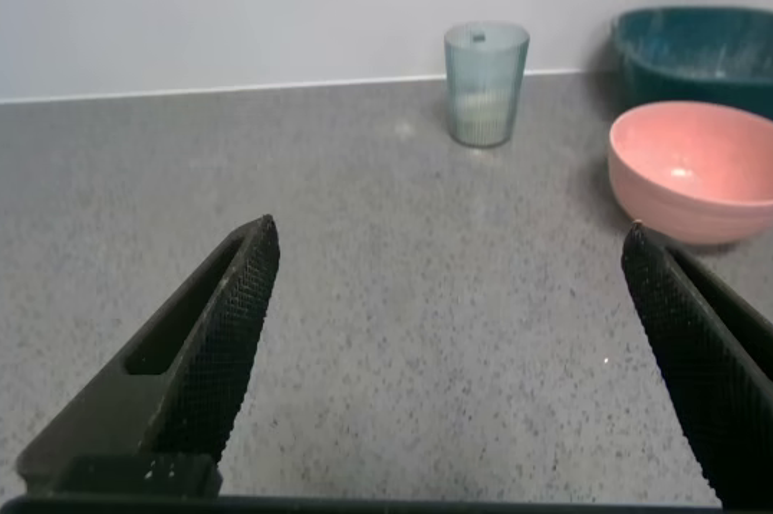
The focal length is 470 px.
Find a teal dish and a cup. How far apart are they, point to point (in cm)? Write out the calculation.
Teal dish: at (727, 58), depth ≈ 56.6 cm
Cup: at (484, 83), depth ≈ 45.3 cm
Offset across the image ≈ 32.8 cm
Depth offset = 56.6 − 45.3 = 11.3 cm
Straight-line distance = √(offset across the image² + depth offset²) = √(32.8² + 11.3²) = 34.7 cm
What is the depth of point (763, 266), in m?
0.362
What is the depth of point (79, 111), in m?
0.637
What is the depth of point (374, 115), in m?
0.580
